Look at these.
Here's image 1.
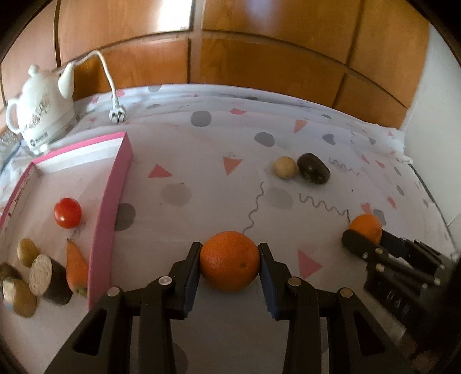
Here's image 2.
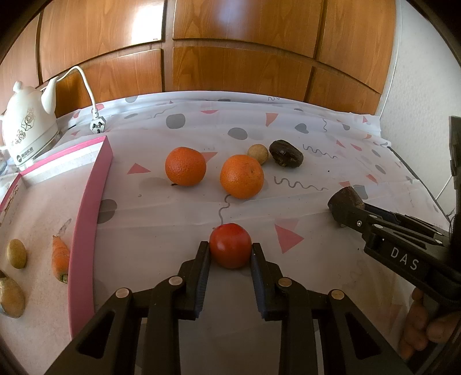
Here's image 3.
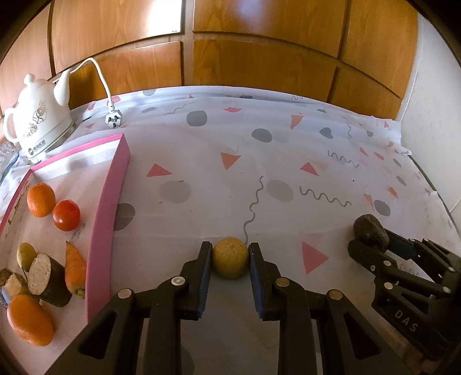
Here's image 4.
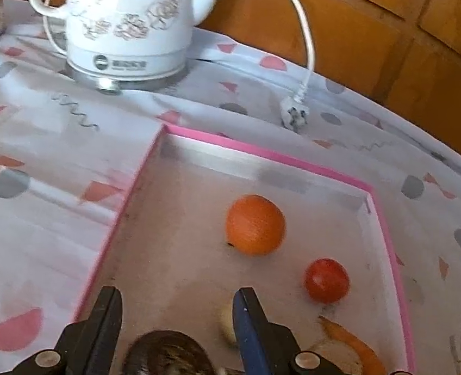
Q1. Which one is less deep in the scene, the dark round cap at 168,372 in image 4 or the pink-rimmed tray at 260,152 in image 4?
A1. The dark round cap

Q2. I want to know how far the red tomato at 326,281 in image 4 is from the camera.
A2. 195mm

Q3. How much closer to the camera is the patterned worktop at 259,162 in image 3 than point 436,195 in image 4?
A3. 142mm

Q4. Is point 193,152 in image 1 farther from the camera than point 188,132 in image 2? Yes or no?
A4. No

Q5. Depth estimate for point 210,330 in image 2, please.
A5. 82mm

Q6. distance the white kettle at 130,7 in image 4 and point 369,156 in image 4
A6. 308mm

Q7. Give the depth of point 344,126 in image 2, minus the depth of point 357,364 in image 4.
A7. 165mm

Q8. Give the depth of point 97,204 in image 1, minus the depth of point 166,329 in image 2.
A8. 87mm

